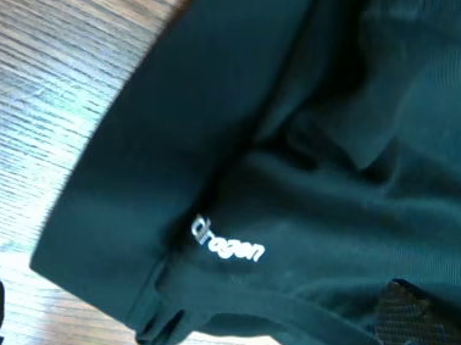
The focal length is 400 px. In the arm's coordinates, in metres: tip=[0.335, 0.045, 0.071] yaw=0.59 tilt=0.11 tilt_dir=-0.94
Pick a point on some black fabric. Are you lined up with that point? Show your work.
Black fabric: at (346, 117)
Spot straight below the gripper: (190, 132)
Error right in the image ≈ 0.055 m
Error up in the image ≈ 0.017 m
Image right, in the arm's axes = (cos(yaw), sin(yaw)) = (cos(0.59), sin(0.59)) = (0.831, 0.556)
Image up, in the arm's axes = (-sin(yaw), cos(yaw)) = (-0.556, 0.831)
Move = error right · image right + error up · image up = 0.055 · (0.831, 0.556) + 0.017 · (-0.556, 0.831) = (0.036, 0.045) m
Goal = tip + move = (0.335, 0.045) + (0.036, 0.045) = (0.371, 0.090) m
Distance to move = √(0.036² + 0.045²) = 0.058 m
Lined up (within 0.02 m)? 0.058 ≥ 0.02, so no
